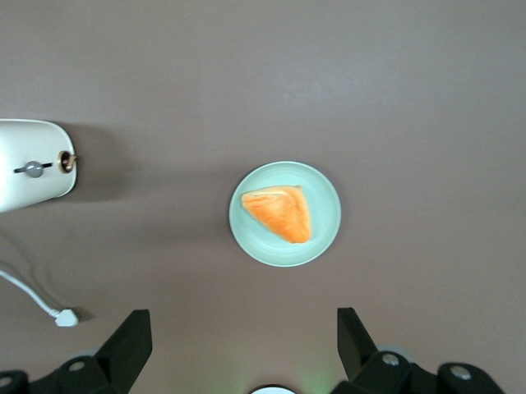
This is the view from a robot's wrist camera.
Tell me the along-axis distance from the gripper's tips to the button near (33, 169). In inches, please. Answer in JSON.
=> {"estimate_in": 11.9}
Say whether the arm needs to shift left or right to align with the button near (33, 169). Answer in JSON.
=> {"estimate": "left"}
